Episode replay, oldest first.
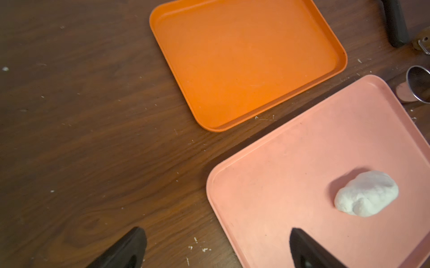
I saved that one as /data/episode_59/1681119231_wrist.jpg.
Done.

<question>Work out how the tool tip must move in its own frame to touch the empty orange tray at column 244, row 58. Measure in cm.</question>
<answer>right by 5.1 cm; up by 8.7 cm; forward by 23.2 cm</answer>
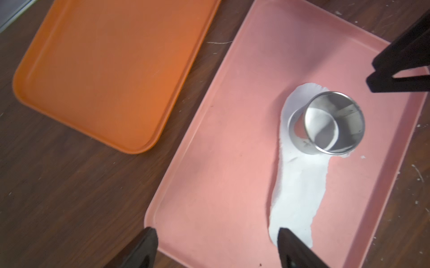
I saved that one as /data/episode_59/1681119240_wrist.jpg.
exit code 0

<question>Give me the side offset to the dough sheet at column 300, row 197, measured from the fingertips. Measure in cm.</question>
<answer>right by 11.5 cm</answer>
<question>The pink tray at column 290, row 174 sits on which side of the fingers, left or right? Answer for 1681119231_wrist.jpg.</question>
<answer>right</answer>
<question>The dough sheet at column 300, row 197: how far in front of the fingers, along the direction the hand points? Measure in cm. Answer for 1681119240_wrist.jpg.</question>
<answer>8.3 cm</answer>
